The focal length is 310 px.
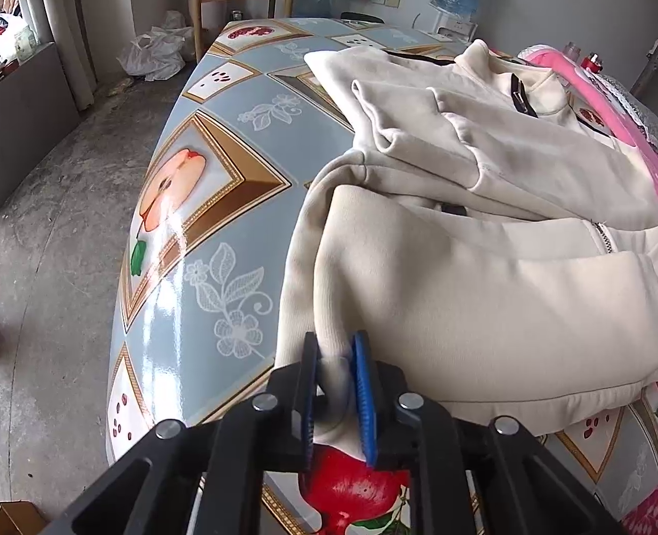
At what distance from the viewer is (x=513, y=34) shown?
133.0 centimetres

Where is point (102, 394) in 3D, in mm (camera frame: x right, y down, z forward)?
(-474, 266, 484)

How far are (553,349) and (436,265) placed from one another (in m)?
0.081

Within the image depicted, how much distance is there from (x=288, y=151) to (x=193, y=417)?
16.5cm

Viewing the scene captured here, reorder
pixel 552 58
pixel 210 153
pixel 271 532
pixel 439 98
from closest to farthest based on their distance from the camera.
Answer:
pixel 271 532
pixel 210 153
pixel 439 98
pixel 552 58

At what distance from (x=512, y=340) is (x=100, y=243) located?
853 millimetres

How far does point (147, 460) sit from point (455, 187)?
19.5 cm

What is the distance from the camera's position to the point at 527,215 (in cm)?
18.6

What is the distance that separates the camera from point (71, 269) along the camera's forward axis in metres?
0.597

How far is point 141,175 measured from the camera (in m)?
0.763

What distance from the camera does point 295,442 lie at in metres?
0.069

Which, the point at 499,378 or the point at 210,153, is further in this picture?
the point at 210,153

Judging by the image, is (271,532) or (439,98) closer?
(271,532)

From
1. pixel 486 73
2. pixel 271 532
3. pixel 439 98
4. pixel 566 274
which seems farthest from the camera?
pixel 486 73

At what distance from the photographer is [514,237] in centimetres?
17.4

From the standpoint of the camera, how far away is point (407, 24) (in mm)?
1411

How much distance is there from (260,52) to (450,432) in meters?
0.366

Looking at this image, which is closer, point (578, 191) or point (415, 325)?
point (415, 325)

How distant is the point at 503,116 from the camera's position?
0.245 meters

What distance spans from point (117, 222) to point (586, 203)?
36.25 inches

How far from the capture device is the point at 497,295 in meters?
0.145

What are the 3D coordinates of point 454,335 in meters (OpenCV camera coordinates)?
(0.057, 0.031, 0.132)

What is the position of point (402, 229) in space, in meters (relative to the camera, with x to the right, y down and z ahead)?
(0.036, -0.018, 0.148)
